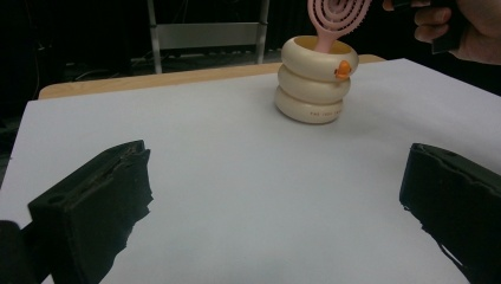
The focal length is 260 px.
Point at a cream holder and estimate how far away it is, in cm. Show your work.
Location: (316, 72)
Edges: (278, 72), (349, 87)
Apparent size = √((349 - 278)² + (87 - 72)²) = 73 px
Physical size ≈ 9.7 cm
Distance = focal length × physical size / apparent size = 260 × 9.7 / 73 = 34.5 cm
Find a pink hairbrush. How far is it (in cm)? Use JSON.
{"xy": [336, 14], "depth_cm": 30.5}
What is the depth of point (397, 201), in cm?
26.2
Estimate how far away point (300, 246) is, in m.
0.212
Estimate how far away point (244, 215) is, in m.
0.231
